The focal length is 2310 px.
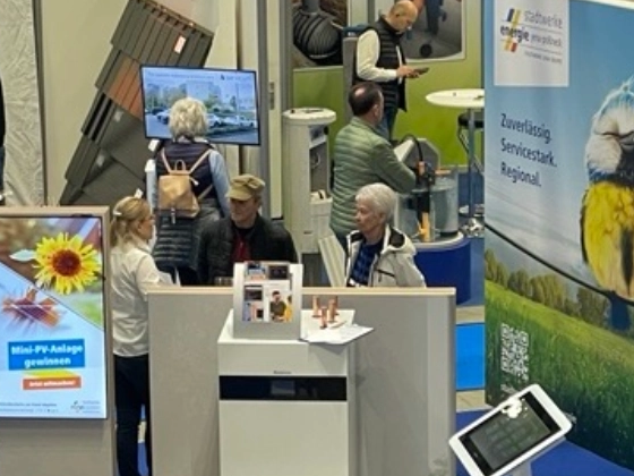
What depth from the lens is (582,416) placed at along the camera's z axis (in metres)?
9.38

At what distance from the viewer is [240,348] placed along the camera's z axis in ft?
24.3

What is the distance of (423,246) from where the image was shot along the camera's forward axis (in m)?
11.6

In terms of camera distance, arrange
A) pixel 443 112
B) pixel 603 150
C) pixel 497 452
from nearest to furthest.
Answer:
pixel 497 452 < pixel 603 150 < pixel 443 112

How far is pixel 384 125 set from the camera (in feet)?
40.8

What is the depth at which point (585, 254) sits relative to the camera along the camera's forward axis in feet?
29.7

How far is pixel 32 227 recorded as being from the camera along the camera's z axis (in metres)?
7.88

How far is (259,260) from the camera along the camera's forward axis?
881 centimetres

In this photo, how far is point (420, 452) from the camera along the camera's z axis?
7843mm

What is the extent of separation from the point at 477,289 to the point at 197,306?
14.6 ft

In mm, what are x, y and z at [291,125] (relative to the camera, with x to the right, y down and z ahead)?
(-128, -565, 11604)

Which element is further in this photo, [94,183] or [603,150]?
[94,183]

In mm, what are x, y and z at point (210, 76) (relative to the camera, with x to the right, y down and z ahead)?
(-511, -772, 11046)

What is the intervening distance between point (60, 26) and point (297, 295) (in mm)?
5805

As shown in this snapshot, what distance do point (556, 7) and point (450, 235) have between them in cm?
357

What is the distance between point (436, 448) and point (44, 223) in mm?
1534

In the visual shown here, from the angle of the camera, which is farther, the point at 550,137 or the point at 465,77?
the point at 465,77

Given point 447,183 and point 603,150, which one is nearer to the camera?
point 603,150

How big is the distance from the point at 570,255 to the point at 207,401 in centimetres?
198

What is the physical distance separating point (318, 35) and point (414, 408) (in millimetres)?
6045

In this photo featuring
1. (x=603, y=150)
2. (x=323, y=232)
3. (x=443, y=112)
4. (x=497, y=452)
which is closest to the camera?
(x=497, y=452)

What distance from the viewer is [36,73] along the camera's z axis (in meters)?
13.0

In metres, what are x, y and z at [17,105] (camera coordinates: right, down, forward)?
(-1.75, -0.77, 13.41)
